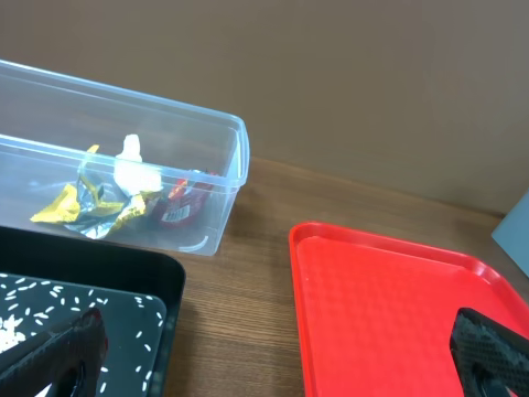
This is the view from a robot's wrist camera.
- Tell me whether the black tray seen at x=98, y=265 sits left of the fingers.
= Yes
- In the direction the fingers point, how far is the black tray ahead of the jaws, in inches? Digits only.
= 6.4
